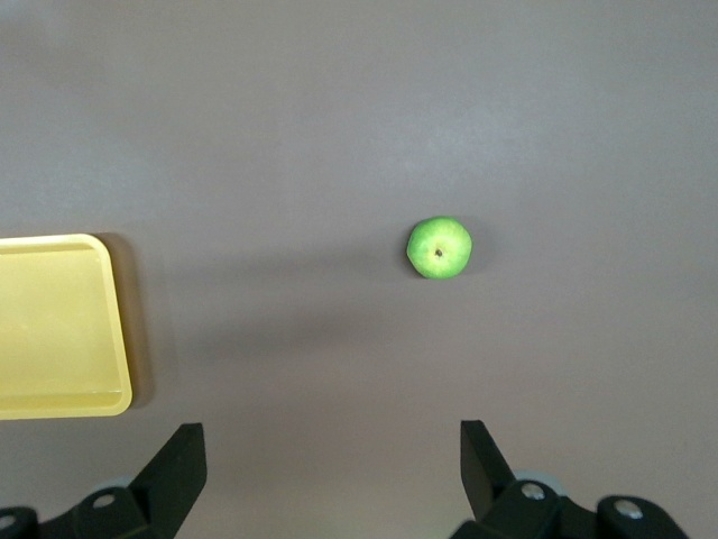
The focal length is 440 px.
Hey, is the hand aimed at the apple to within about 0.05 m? no
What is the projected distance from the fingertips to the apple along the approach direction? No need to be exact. 0.36 m
